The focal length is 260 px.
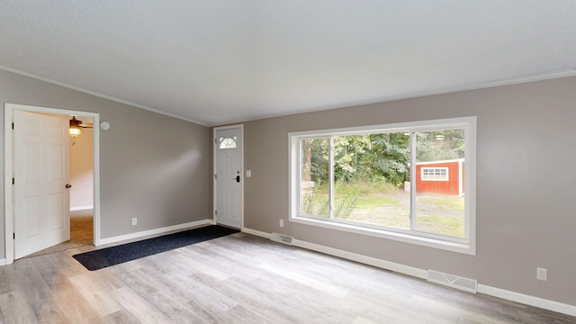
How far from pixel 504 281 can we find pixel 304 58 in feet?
9.79

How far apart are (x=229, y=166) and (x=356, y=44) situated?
3845 millimetres

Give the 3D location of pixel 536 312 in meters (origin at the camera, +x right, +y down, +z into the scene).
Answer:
(2.27, 1.38, 2.41)

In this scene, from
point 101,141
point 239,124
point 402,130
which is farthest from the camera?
point 239,124

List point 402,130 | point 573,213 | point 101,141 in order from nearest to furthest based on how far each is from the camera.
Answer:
1. point 573,213
2. point 402,130
3. point 101,141

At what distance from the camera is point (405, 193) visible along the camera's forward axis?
3.45 metres

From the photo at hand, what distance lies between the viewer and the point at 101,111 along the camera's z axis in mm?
4273

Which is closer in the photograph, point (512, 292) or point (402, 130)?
point (512, 292)

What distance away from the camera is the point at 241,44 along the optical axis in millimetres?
2352

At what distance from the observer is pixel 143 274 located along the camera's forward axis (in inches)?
124

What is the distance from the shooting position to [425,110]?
314 centimetres

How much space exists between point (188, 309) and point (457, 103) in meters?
3.47

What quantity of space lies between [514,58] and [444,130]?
1.04 metres

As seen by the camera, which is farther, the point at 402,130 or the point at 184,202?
the point at 184,202

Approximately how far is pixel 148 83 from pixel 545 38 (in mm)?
4094

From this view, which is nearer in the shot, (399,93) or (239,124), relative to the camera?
(399,93)

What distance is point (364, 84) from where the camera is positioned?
2.98 metres

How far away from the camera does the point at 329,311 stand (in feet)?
7.93

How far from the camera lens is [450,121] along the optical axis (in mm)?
2963

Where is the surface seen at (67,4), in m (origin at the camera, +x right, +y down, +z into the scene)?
(-1.67, -1.20, 2.00)

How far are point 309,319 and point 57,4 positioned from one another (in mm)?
3240

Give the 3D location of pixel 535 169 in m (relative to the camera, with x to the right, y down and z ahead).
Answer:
(2.38, 0.07, 2.54)

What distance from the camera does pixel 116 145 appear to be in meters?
4.45
